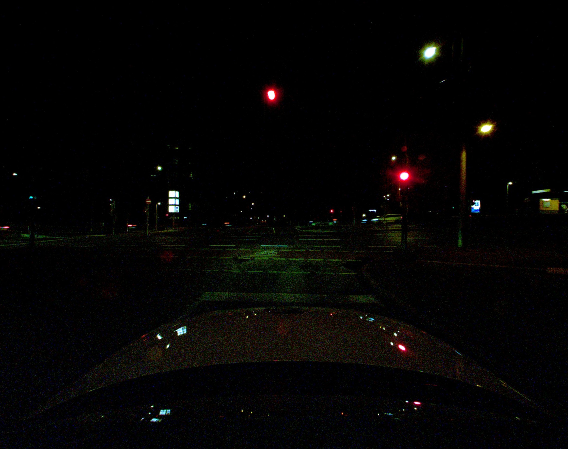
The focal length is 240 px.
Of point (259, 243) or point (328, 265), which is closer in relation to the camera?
point (328, 265)

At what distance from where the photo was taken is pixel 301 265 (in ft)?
25.9

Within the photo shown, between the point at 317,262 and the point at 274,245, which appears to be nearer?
the point at 317,262

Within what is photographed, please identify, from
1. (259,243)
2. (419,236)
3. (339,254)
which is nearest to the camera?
(339,254)

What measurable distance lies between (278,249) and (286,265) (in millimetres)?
3967

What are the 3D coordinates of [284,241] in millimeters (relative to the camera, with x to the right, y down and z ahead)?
(44, 1104, 15985)

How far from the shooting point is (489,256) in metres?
8.46

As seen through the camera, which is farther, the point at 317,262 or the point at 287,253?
the point at 287,253

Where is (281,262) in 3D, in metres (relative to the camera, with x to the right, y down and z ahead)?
(-0.08, 1.33, 8.46)

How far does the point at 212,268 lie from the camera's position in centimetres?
739

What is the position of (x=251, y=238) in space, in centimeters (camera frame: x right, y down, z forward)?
(-244, 106, 1775)

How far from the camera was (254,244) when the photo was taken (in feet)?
45.8

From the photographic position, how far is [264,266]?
7.99 m

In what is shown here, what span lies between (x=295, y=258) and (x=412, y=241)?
976 centimetres

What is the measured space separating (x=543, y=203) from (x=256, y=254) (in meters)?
42.3

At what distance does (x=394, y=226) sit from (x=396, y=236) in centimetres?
1212

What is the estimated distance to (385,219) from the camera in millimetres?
35790

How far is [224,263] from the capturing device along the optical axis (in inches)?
325

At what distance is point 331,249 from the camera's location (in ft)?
38.3

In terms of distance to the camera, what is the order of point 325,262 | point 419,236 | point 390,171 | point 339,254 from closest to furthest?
point 325,262, point 339,254, point 419,236, point 390,171

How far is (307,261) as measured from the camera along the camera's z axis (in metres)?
8.54

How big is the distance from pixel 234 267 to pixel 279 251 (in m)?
3.73

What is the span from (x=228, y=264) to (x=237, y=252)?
9.47 feet
